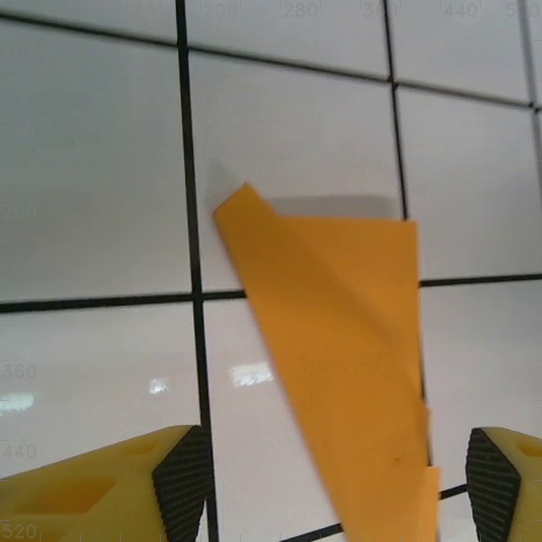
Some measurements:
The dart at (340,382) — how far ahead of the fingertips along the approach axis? About 88 mm.
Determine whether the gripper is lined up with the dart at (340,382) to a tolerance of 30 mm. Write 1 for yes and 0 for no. 0
